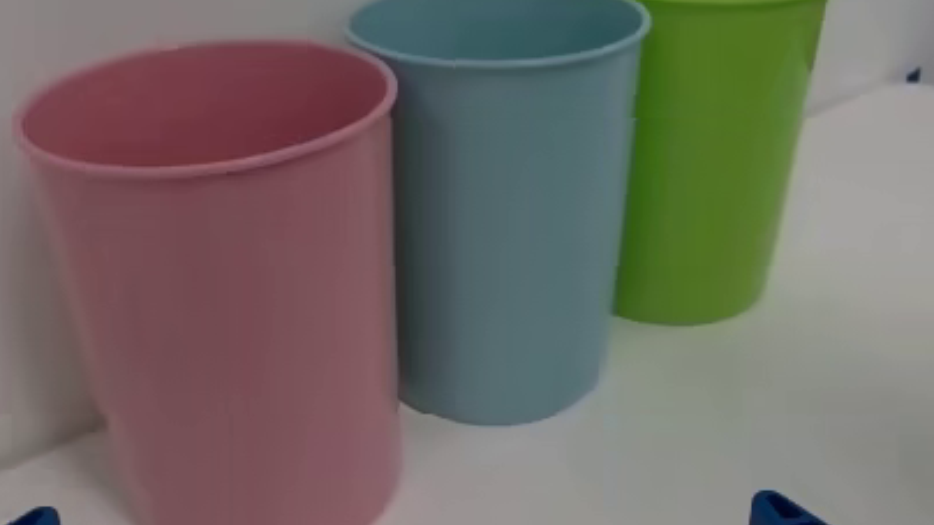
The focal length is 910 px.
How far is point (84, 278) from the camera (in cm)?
37.7
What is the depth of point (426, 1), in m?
0.550
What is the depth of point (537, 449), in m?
0.522
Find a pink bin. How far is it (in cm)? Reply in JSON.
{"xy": [227, 262], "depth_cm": 35.7}
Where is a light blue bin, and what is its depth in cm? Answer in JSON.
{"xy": [512, 135], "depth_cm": 44.1}
